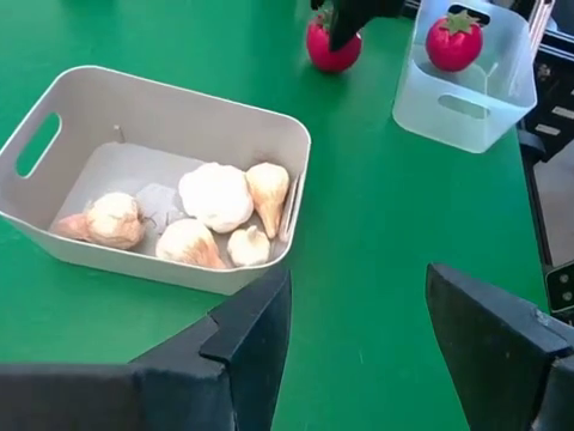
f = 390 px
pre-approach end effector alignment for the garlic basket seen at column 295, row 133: 3.2 cm left, 1.2 cm up.
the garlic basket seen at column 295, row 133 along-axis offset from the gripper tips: 23.3 cm.
